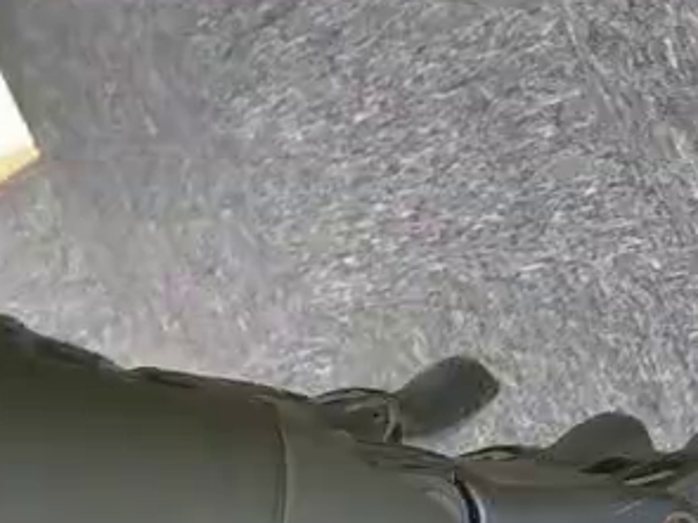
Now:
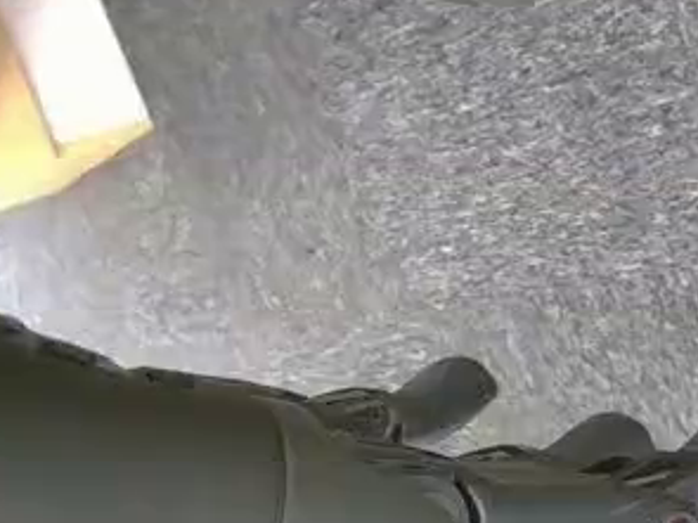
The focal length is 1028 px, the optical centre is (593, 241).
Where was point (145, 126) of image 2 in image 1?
[31, 153]
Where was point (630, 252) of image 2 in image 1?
[530, 252]
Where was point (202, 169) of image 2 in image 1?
[93, 194]
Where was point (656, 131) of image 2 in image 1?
[549, 131]
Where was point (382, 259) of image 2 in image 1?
[283, 274]
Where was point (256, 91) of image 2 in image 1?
[146, 111]
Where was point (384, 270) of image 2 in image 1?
[286, 286]
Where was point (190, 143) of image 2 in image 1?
[79, 167]
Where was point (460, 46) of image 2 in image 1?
[352, 56]
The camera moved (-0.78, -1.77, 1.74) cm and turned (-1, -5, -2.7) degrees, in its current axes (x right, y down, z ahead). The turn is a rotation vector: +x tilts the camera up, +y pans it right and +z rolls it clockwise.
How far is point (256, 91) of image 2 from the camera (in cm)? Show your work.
Match in image 1: (146, 111)
Lens distortion: small
Corrected for the turn = (146, 111) rotated by (1, 5, 2.7) degrees = (255, 79)
Parallax in y = 79 - 91 = -12 px
Pixels from centre = 79 - 241 = -162 px
Depth = (focal length × move down - pixels from centre × move ahead) / parallax = (1028 × (-1.77) - (-162) × 1.74) / (-12) = (-1819.56 - (-281.88)) / (-12) = -1537.68 / (-12) = 128.1 cm
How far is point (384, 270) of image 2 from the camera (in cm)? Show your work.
Match in image 1: (286, 286)
Lens distortion: small
Corrected for the turn = (286, 286) rotated by (1, 5, 2.7) degrees = (380, 255)
Parallax in y = 255 - 270 = -15 px
Pixels from centre = 255 - 241 = 14 px
Depth = (focal length × move down - pixels from centre × move ahead) / parallax = (1028 × (-1.77) - 14 × 1.74) / (-15) = (-1819.56 - 24.36) / (-15) = -1843.92 / (-15) = 122.9 cm
